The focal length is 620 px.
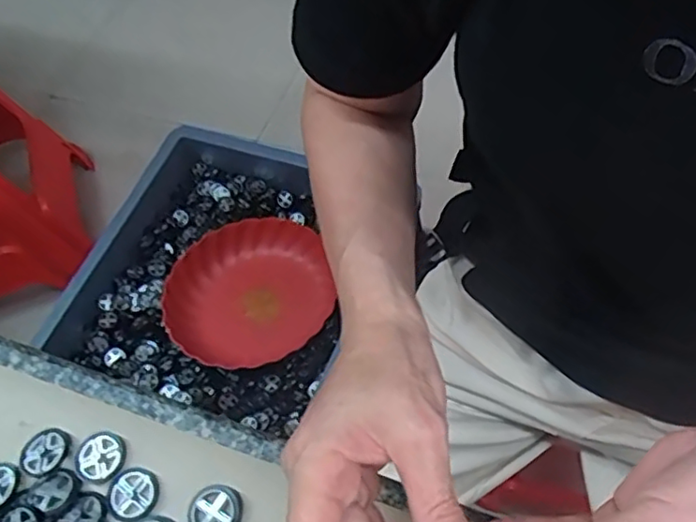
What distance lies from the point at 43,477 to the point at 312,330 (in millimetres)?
497

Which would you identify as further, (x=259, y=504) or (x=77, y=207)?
(x=77, y=207)

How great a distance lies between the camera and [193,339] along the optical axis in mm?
856

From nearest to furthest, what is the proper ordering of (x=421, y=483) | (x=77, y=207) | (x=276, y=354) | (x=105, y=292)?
(x=421, y=483) → (x=276, y=354) → (x=105, y=292) → (x=77, y=207)

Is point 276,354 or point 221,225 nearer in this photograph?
point 276,354

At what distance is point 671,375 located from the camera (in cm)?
36.7

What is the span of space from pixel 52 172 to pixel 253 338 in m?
0.740

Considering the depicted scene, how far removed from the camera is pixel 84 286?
2.972 ft

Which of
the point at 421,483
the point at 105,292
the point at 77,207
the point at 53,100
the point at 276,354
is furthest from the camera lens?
the point at 53,100

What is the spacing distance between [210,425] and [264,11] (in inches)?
69.08

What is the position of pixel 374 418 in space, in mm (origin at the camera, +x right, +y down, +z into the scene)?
(11, 63, 242)

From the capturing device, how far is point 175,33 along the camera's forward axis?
1.736 m

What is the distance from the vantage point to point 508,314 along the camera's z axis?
17.85 inches

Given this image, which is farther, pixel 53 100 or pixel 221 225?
pixel 53 100

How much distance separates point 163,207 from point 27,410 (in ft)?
2.077

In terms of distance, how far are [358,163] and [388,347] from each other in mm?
140

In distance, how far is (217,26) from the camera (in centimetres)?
183.6

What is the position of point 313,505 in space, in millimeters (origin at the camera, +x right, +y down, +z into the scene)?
(-12, 90, 224)

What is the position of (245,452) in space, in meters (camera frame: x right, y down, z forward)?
(-0.056, 0.107, 0.346)

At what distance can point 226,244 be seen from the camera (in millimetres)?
955

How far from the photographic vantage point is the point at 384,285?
0.297 m

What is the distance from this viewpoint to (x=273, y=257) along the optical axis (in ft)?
3.210

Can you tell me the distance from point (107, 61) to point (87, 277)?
0.932 metres
